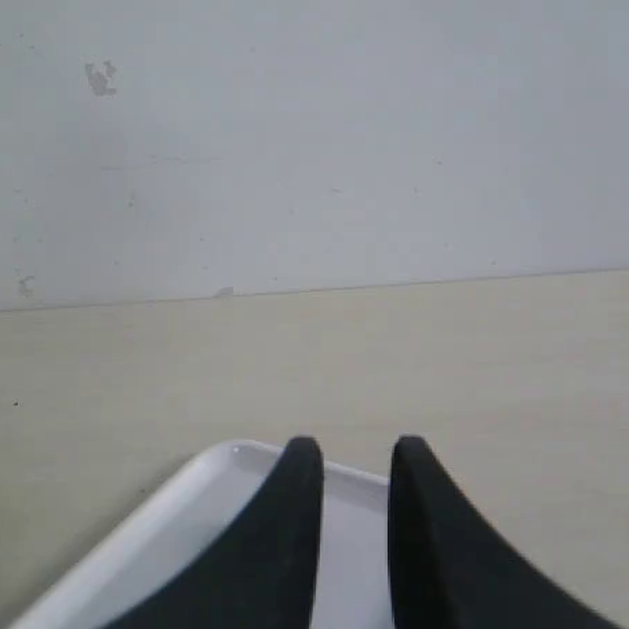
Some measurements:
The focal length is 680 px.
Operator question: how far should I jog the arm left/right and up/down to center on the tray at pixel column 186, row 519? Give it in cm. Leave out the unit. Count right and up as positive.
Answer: -10.8, -20.8
